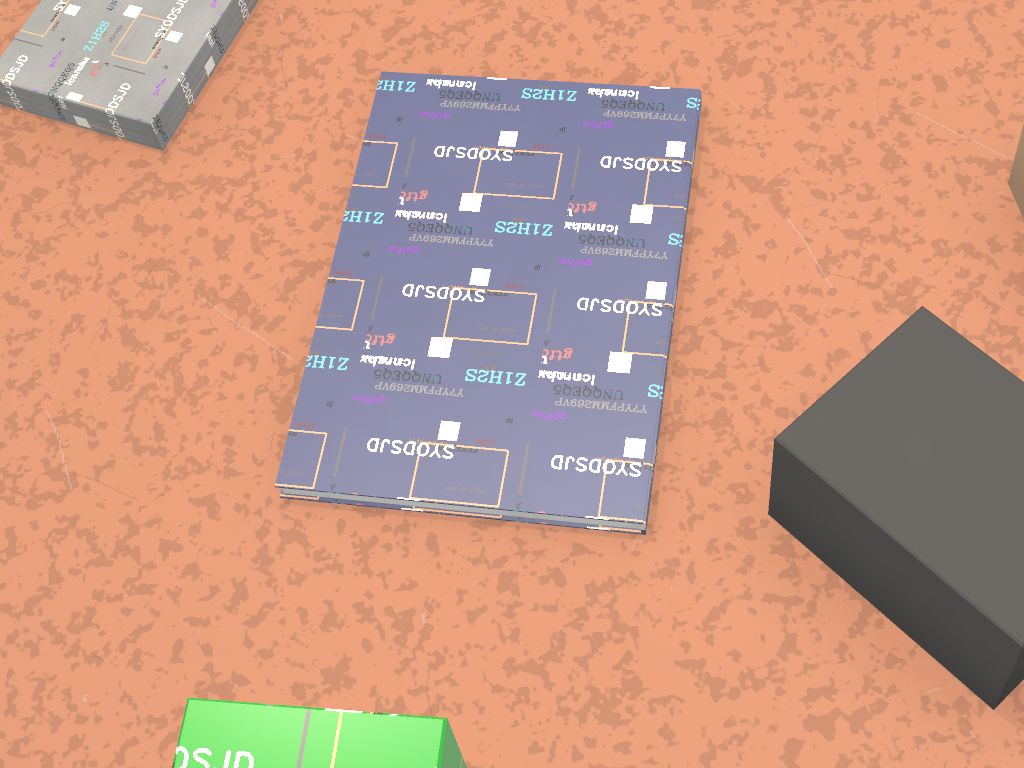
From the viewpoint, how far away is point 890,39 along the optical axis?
791 millimetres

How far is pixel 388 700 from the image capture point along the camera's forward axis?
2.114ft

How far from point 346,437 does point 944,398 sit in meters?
0.248

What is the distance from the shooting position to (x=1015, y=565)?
57.7cm

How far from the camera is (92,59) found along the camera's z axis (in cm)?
80.7

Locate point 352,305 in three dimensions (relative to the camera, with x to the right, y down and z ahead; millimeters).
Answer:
(-71, -35, 729)

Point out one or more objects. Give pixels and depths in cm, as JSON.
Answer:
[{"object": "book", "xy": [500, 303], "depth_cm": 72.2}]

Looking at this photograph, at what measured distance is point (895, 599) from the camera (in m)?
0.622

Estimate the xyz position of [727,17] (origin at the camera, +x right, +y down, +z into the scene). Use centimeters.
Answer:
(10.7, -18.2, 80.9)

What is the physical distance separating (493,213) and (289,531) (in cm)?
17.5

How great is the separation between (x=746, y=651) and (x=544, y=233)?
214 millimetres

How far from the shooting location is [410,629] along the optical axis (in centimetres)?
65.9

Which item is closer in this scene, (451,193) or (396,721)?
(396,721)

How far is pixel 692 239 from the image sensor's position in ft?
2.437

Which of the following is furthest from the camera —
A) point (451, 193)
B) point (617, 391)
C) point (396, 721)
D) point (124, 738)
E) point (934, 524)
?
point (451, 193)

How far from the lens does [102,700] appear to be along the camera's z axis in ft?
2.154

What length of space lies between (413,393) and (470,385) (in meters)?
0.025

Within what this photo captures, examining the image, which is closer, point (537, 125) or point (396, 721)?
point (396, 721)
